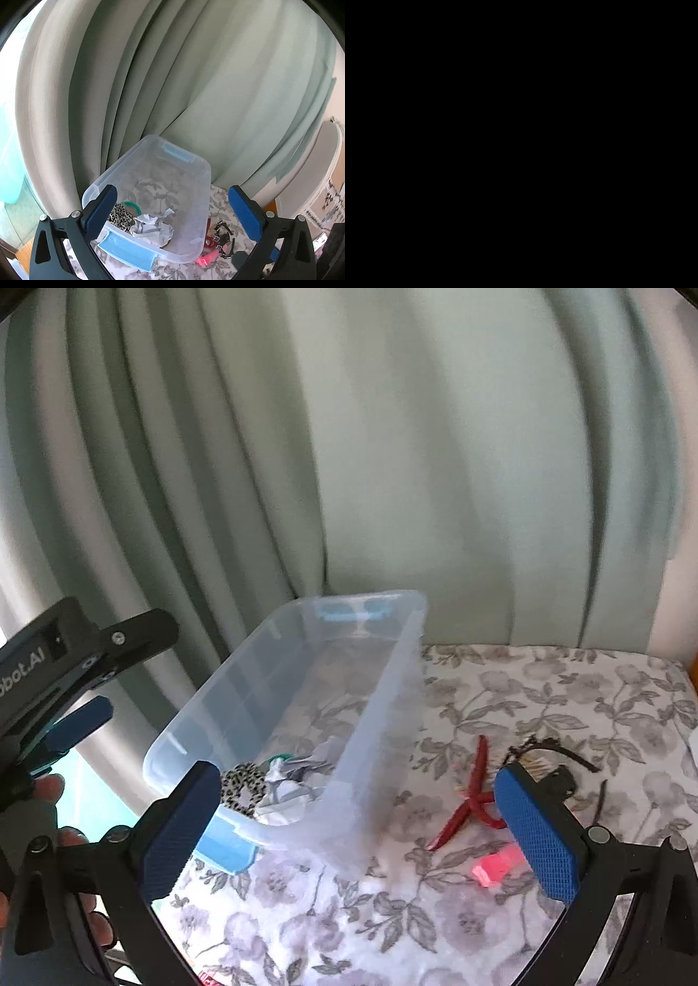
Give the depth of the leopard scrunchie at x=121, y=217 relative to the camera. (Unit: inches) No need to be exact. 9 inches
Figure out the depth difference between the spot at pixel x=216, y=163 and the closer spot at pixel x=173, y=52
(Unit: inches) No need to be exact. 7 inches
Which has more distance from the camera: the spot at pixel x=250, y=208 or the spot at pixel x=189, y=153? the spot at pixel x=189, y=153
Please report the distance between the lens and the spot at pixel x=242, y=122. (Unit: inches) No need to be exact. 15 inches
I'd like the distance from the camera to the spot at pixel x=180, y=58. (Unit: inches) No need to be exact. 13 inches
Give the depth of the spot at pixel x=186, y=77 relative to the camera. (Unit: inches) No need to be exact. 14 inches
